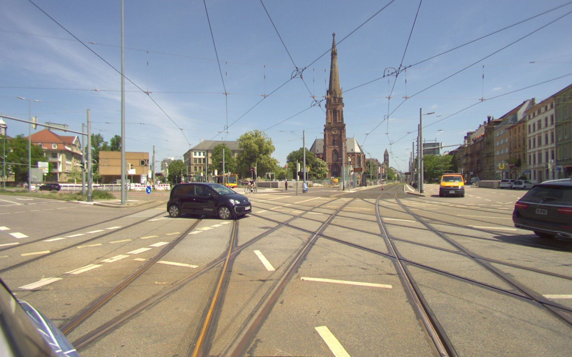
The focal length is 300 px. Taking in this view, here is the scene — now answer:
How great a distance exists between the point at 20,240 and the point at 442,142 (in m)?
41.4

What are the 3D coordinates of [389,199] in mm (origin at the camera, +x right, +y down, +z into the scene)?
(8170, 1591, 22479)

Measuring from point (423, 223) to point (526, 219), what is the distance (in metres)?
3.31

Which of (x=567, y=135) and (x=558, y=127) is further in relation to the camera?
(x=558, y=127)

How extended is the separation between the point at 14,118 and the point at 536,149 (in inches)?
3347

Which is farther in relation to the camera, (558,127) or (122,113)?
(558,127)

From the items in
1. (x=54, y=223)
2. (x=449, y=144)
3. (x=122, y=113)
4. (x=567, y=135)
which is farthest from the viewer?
(x=567, y=135)

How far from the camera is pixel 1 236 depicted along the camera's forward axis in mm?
8480

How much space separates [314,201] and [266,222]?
10.9 meters

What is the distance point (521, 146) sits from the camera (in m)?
71.4

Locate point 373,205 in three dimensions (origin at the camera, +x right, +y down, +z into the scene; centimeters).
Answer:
(521, 156, 1691)

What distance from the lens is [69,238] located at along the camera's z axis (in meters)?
7.78

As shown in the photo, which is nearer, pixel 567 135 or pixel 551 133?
pixel 567 135

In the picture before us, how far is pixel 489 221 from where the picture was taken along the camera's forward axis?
393 inches

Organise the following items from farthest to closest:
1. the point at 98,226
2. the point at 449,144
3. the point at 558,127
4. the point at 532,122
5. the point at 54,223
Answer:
the point at 532,122 → the point at 558,127 → the point at 449,144 → the point at 54,223 → the point at 98,226

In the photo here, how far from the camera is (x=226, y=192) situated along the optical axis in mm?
12835

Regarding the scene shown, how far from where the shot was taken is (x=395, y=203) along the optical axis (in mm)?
18345

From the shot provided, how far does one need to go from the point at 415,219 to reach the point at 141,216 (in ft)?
35.9

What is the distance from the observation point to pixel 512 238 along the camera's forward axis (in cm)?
716

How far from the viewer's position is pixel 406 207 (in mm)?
15541

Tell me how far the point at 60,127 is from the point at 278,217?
66.7 ft

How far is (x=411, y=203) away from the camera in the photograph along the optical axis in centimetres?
1848

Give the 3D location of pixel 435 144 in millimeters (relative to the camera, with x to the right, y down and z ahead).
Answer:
(19757, -4187, 38183)
